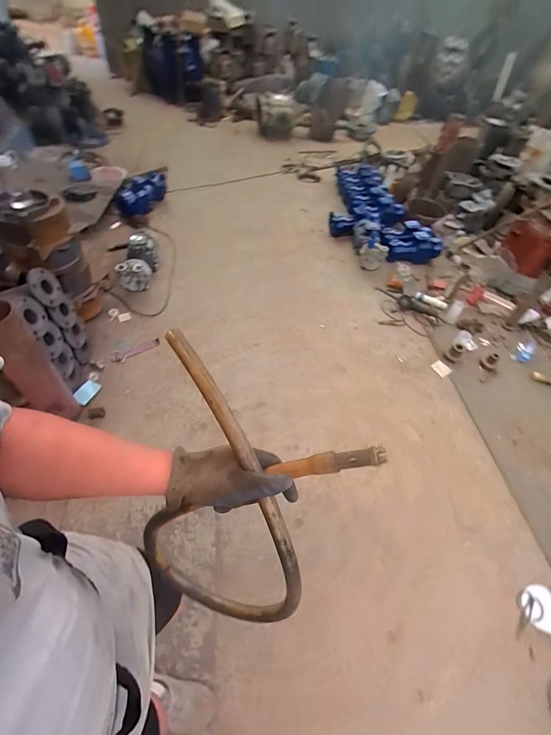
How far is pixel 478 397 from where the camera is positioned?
216.8 cm

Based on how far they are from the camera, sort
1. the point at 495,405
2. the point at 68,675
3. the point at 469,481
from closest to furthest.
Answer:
the point at 68,675
the point at 469,481
the point at 495,405

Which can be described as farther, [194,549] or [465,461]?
[465,461]

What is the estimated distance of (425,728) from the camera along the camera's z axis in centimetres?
115.1

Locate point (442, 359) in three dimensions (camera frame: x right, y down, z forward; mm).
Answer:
(1140, -53, 2324)

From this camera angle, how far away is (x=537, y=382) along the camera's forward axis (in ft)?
7.480

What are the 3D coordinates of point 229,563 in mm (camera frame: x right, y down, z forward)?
(-196, 843, 1461)

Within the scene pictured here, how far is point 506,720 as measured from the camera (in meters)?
1.200

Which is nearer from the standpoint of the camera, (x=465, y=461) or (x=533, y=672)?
(x=533, y=672)

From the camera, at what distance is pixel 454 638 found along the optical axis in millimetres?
1344

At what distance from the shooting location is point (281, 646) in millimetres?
1302

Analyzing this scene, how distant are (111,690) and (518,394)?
256.4 cm

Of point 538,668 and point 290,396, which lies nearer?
point 538,668

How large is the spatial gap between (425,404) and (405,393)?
13.2cm

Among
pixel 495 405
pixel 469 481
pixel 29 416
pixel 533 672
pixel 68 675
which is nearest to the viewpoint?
pixel 68 675

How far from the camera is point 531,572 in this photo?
1556 mm

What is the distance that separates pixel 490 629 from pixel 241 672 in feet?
3.315

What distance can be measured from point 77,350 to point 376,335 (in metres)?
1.960

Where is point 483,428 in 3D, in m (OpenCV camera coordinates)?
(1.256, 0.369, 2.051)

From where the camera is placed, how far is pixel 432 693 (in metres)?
1.276

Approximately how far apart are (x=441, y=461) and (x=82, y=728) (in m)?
1.942

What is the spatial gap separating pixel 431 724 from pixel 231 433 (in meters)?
1.476

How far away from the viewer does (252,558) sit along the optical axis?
4.857ft
